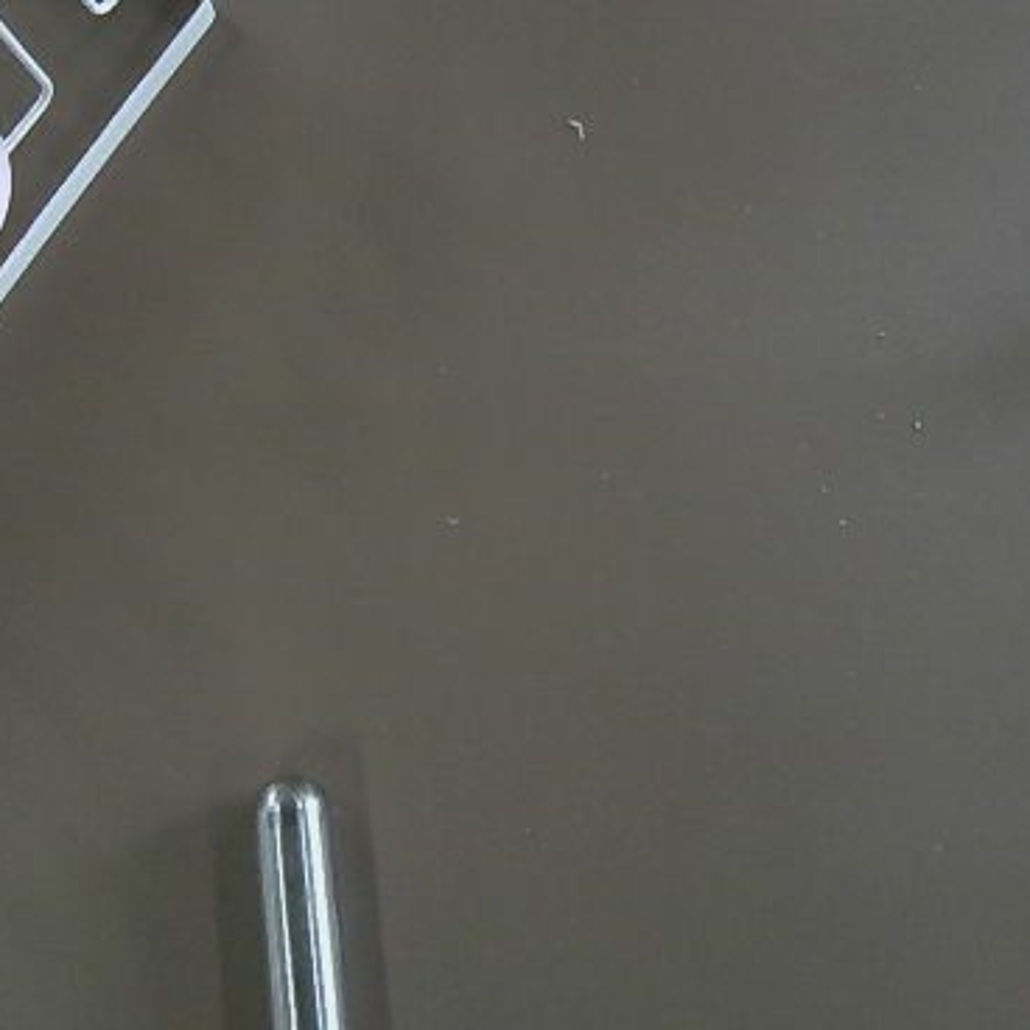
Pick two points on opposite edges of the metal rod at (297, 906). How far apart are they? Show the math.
Real size ~ 2.1 cm
Endpoints: (265, 909), (335, 903)
Apparent size = sqrt((335 - 265)**2 + (909 - 903)**2) = 70 px
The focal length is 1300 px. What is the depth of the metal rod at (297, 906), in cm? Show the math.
Distance from the camera = focal length * real size / apparent size = 1300 * 2.1 / 70 = 39.0 cm
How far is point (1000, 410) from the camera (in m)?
0.430
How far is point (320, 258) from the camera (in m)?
0.428
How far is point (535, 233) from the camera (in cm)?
43.2
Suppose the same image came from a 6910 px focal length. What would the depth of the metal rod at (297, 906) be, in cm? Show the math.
Distance from the camera = focal length * real size / apparent size = 6910 * 2.1 / 70 = 207.3 cm
